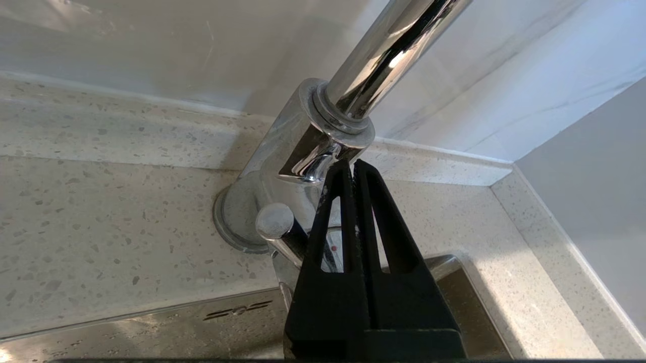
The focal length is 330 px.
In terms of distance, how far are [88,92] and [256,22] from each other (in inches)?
3.55

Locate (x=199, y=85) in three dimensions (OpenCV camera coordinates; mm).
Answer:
(-71, -57, 182)

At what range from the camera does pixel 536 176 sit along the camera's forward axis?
0.442 meters

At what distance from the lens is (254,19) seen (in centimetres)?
16.4

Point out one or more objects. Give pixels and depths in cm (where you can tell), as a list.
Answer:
- thin lever (275,222)
- faucet (384,55): 11.7 cm

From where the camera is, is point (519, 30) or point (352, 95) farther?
point (519, 30)

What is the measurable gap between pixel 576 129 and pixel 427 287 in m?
0.458

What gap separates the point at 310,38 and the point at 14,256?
0.582 ft

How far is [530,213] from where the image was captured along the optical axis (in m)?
0.448

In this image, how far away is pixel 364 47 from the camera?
0.122 m

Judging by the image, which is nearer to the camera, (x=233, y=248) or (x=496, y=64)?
(x=233, y=248)

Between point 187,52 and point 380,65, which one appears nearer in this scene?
point 380,65

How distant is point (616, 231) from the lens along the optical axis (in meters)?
0.386

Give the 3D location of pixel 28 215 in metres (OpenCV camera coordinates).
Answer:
(-0.143, 0.014, 0.155)

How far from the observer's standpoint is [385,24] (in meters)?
0.113

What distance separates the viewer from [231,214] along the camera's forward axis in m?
0.204

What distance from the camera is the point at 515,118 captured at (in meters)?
0.347

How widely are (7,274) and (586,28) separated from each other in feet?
1.322
